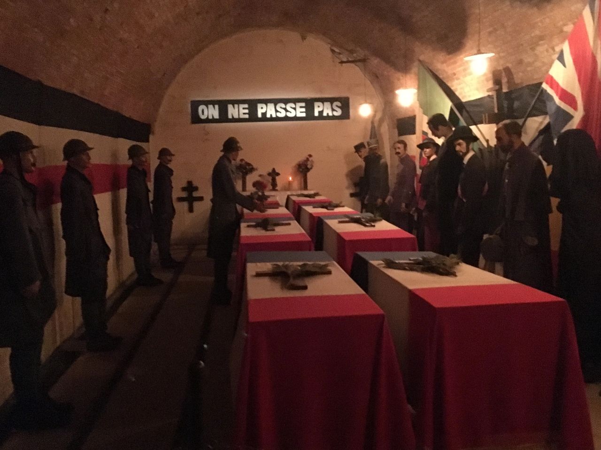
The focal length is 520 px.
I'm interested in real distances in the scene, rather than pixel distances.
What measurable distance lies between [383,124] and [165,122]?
391 centimetres

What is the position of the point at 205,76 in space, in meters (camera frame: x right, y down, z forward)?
(-1.67, -2.63, 9.22)

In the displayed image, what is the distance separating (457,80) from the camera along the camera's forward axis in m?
6.30

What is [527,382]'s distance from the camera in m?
2.31

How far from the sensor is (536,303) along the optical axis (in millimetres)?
2293

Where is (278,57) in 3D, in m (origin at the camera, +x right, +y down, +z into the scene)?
(-0.39, -3.02, 9.36)

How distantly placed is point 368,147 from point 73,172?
598cm

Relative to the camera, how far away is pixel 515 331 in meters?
2.28

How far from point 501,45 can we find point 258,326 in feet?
13.9

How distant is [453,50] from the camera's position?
5.96 metres

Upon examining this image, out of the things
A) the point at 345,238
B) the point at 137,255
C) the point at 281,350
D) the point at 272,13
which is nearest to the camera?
the point at 281,350

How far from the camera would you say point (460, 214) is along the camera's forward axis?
197 inches

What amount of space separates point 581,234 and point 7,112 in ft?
12.3

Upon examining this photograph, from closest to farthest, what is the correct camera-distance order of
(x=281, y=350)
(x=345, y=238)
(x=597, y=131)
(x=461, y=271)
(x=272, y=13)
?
1. (x=281, y=350)
2. (x=461, y=271)
3. (x=597, y=131)
4. (x=345, y=238)
5. (x=272, y=13)

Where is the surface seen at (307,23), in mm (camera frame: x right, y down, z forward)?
(111, -3279, 8469)

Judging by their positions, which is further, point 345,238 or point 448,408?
point 345,238

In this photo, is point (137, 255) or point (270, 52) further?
point (270, 52)

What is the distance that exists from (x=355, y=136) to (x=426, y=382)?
7850mm

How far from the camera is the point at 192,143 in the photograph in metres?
9.33

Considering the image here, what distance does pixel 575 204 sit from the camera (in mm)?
3365

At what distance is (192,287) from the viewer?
618cm

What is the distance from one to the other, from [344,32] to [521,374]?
691 cm

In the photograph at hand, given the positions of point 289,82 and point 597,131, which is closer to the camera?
point 597,131
